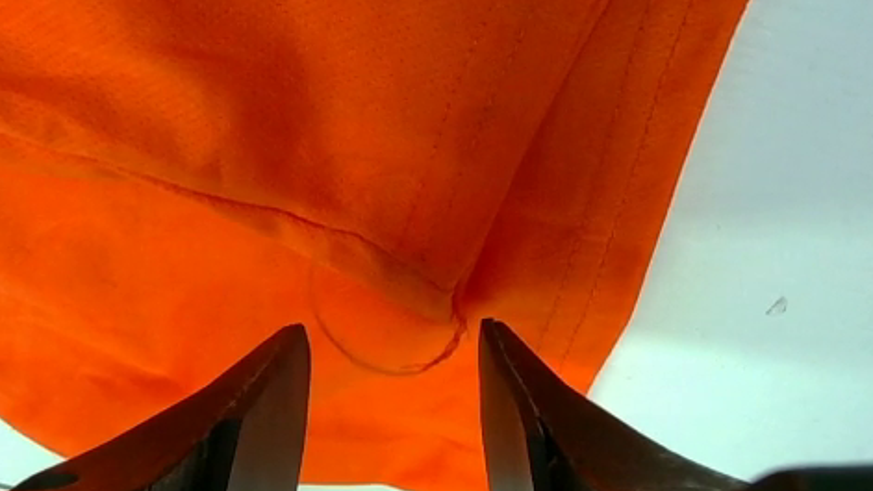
Operator: What about the orange cloth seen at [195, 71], within 30 mm of the jaw tips?
Robot: No
